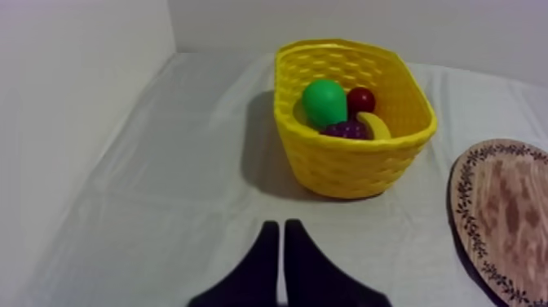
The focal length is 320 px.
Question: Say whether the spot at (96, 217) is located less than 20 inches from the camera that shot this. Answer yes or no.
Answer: Yes

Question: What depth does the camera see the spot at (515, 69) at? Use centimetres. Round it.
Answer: Estimated at 59 centimetres.

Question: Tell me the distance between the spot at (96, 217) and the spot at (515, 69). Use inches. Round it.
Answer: The distance is about 36 inches.

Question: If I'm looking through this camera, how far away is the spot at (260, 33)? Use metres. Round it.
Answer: It's about 0.66 metres away.

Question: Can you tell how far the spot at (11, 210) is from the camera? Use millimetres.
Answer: 276 millimetres or so.

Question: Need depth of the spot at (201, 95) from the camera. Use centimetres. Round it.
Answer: That's 57 centimetres.

